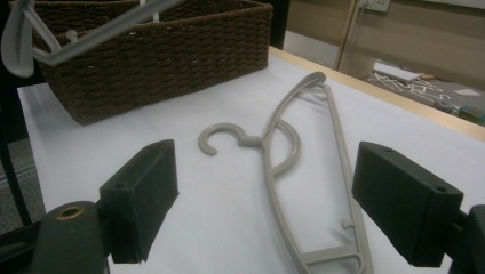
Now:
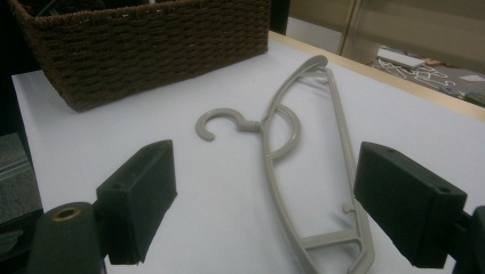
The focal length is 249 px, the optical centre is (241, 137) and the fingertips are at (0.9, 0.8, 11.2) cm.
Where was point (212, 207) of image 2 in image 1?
[214, 221]
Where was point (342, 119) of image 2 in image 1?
[341, 135]
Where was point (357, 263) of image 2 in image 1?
out of view
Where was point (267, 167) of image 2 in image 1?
[268, 182]
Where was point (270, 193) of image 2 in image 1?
[271, 208]
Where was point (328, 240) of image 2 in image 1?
[328, 255]
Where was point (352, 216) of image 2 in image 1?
[351, 231]
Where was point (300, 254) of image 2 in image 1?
[300, 268]
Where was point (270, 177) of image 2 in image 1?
[271, 191]
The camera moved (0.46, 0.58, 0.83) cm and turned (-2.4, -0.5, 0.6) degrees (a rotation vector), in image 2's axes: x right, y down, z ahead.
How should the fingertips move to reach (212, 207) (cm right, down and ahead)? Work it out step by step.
Match in image 1: (214, 221)
Lens distortion: small
Corrected for the turn = (214, 221) rotated by (2.4, 0.5, -0.6) degrees = (217, 210)
Disparity in x = 217 − 212 = 5 px, too small to triangulate
Estimated depth ≈ 23.5 cm
Right of the camera = (x − centre x) × depth ÷ focal length = (212 − 241) × 23.5 ÷ 249 = -2.7 cm
Down from the camera = (y − centre y) × depth ÷ focal length = (207 − 137) × 23.5 ÷ 249 = 6.6 cm
From the fingertips = (right, down, depth) − fingertips = (-2.7, 6.6, 23.5) − (0.9, 0.8, 11.2) = (-3.6, 5.8, 12.3) cm
Would closing now pinch that exact spot? no
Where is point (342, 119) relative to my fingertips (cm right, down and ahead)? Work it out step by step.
Match in image 1: (341, 135)
Lens distortion: small
Corrected for the turn = (341, 135) rotated by (2.4, 0.5, -0.6) degrees = (344, 123)
Disparity in y = 123 − 119 = 4 px, too small to triangulate
Estimated depth ≈ 30.5 cm
Right of the camera = (x − centre x) × depth ÷ focal length = (342 − 241) × 30.5 ÷ 249 = 12.4 cm
Down from the camera = (y − centre y) × depth ÷ focal length = (119 − 137) × 30.5 ÷ 249 = -2.2 cm
From the fingertips = (right, down, depth) − fingertips = (12.4, -2.2, 30.5) − (0.9, 0.8, 11.2) = (11.5, -3.0, 19.3) cm
Would closing now pinch that exact spot? no
